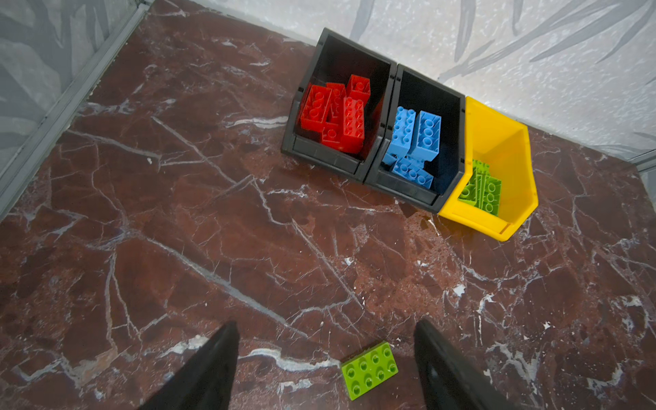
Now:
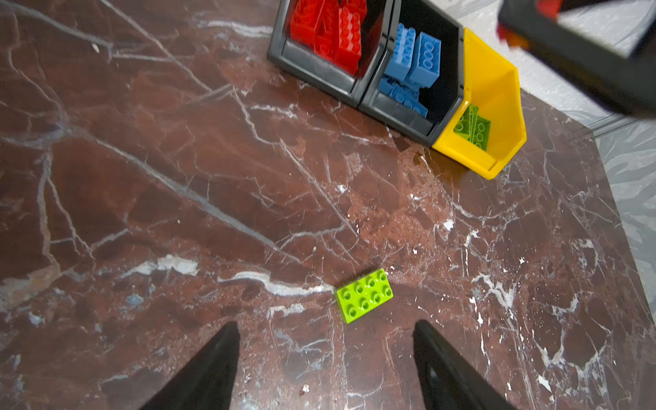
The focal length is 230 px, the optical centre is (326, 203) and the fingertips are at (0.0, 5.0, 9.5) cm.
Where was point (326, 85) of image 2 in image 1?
[333, 168]
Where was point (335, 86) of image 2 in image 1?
[340, 169]
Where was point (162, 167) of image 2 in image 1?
[195, 256]
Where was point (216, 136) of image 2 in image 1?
[238, 223]
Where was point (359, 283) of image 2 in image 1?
[364, 359]
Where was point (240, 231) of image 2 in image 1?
[256, 310]
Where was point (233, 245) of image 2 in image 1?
[250, 323]
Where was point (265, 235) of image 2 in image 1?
[277, 313]
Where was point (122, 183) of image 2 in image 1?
[164, 274]
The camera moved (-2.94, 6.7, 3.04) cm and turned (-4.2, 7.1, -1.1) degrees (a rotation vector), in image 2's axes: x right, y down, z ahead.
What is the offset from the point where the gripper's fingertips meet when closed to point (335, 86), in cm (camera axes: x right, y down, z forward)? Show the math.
Same point in image 1: (340, 169)
Lens distortion: small, but non-square pixels can throw off triangulation
Estimated depth: about 28.2 cm
Right of the camera: about 1.1 cm
Down from the camera: about -13.5 cm
From the fingertips = (right, down, depth) - fingertips = (1.1, -13.5, 28.2) - (0.0, 5.0, 9.5) = (1.1, -18.5, 18.7) cm
Would the fingertips close on that exact spot? no
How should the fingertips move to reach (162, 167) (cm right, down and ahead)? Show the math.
Same point in image 1: (195, 256)
Lens distortion: small, but non-square pixels can throw off triangulation
Estimated depth: about 21.7 cm
Right of the camera: about -15.5 cm
Down from the camera: about -3.2 cm
From the fingertips = (right, down, depth) - fingertips = (-15.5, -3.2, 21.7) - (0.0, 5.0, 9.5) = (-15.5, -8.2, 12.2) cm
Would the fingertips close on that exact spot? no
